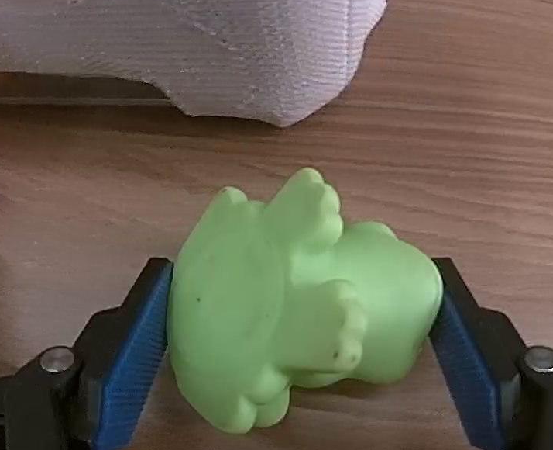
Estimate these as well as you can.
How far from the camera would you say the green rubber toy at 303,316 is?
Approximately 8.4cm.
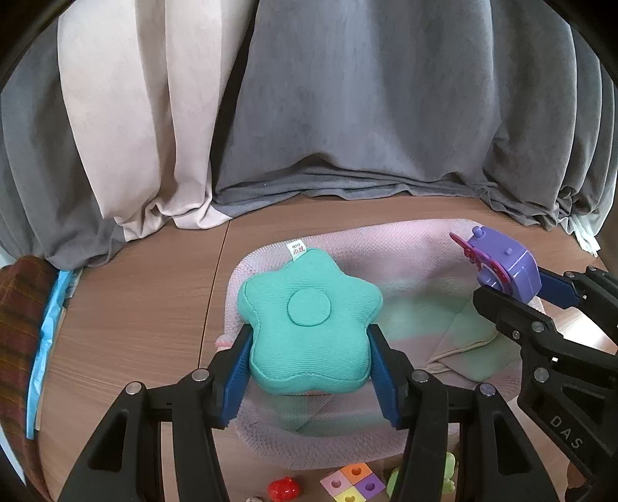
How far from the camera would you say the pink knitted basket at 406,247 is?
Approximately 17.5cm.
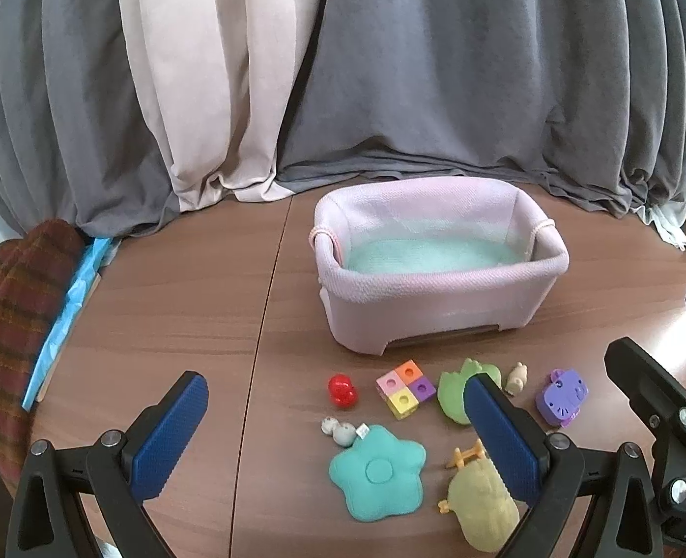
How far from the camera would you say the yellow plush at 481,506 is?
Approximately 14.7cm.
